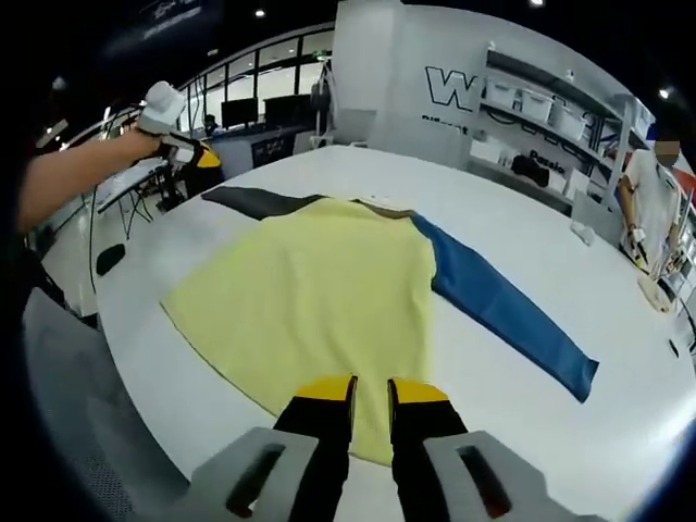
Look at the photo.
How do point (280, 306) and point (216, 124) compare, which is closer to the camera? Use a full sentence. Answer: Between point (280, 306) and point (216, 124), the one closer to the camera is point (280, 306).
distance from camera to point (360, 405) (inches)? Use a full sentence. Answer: Point (360, 405) is at a depth of 7.0 in.
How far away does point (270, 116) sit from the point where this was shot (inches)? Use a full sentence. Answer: From the lens, point (270, 116) is about 114.7 in away.
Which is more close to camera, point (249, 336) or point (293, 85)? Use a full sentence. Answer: Between point (249, 336) and point (293, 85), the lens is nearest to point (249, 336).
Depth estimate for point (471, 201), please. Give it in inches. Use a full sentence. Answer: Point (471, 201) is at a depth of 23.0 in.
